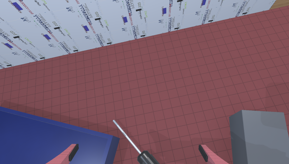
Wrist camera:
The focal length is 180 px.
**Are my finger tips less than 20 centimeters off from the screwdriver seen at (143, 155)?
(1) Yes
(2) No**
(1) Yes

